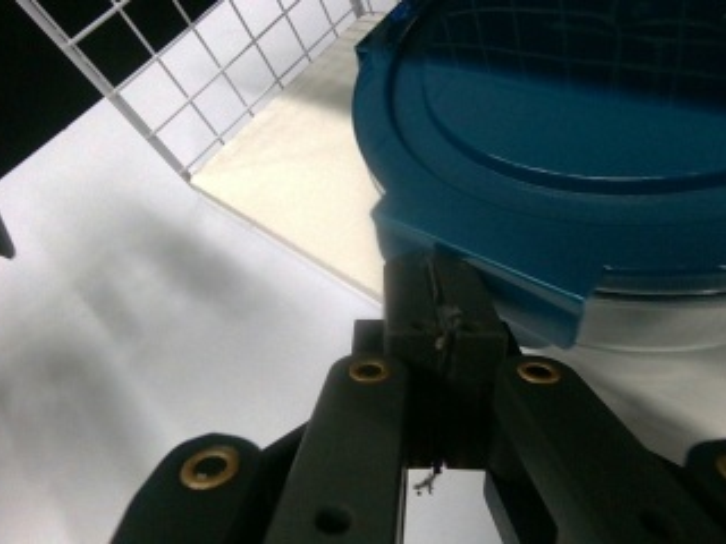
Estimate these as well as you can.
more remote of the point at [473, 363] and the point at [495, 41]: the point at [495, 41]
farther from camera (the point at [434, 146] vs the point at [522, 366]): the point at [434, 146]
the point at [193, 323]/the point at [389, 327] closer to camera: the point at [389, 327]
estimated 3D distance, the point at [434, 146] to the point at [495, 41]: 4.5 cm
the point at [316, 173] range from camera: 23.8 cm
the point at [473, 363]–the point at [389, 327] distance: 1.4 cm
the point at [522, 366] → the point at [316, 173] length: 18.3 cm
